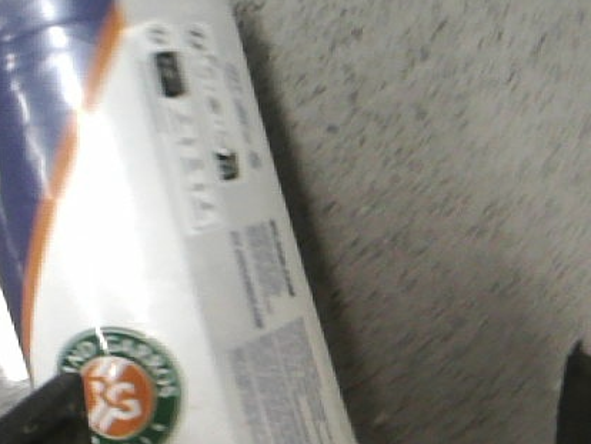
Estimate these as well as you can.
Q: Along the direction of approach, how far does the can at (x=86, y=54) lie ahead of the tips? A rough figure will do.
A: 4 centimetres from the fingertips.
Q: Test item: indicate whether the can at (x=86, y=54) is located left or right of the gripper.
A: Left, judging by the image.
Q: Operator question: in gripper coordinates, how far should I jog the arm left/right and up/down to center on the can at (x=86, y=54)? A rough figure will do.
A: Go 4 centimetres to the left and 5 centimetres up.
